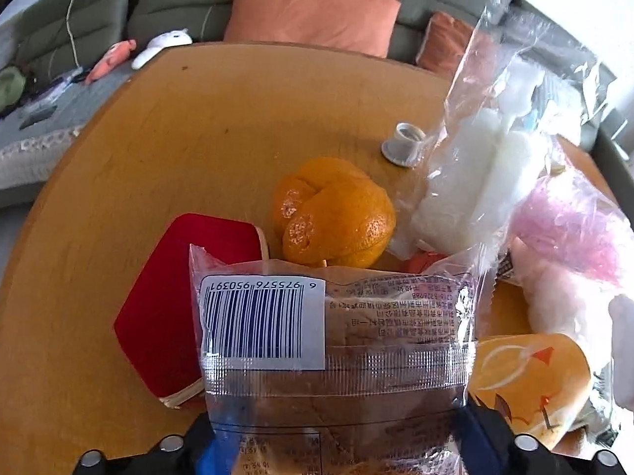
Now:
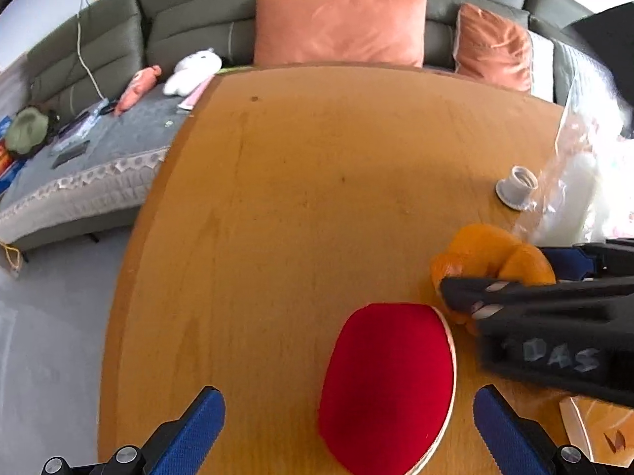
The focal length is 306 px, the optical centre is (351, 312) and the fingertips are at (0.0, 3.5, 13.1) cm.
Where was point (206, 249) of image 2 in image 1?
[96, 187]
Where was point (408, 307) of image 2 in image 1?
[228, 222]
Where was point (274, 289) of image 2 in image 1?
[135, 217]
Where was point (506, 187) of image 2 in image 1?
[391, 144]
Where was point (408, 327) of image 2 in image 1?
[221, 238]
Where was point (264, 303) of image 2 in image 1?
[124, 228]
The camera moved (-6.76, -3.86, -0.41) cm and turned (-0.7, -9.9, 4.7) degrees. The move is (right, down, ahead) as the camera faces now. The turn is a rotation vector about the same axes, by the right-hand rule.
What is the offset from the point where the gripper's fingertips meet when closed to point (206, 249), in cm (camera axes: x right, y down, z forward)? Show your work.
Same point in image 1: (96, 187)
Lens distortion: too large to triangulate
Depth ≈ 18.4 cm
Right of the camera ≈ -9.6 cm
Down from the camera ≈ -4.2 cm
Offset = (right, down, depth) − fingertips = (-9.6, -4.2, 18.4) − (0.0, 3.5, 13.1) = (-9.6, -7.7, 5.3) cm
Would the fingertips close on that exact spot? no
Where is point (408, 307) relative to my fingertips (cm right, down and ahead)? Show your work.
Same point in image 1: (228, 222)
Lens distortion: too large to triangulate
Depth ≈ 14.2 cm
Right of the camera = (x − centre x) × depth ÷ focal length = (408 − 351) × 14.2 ÷ 306 = 2.6 cm
Down from the camera = (y − centre y) × depth ÷ focal length = (307 − 312) × 14.2 ÷ 306 = -0.2 cm
Offset = (right, down, depth) − fingertips = (2.6, -0.2, 14.2) − (0.0, 3.5, 13.1) = (2.6, -3.7, 1.1) cm
Would the fingertips close on that exact spot? no
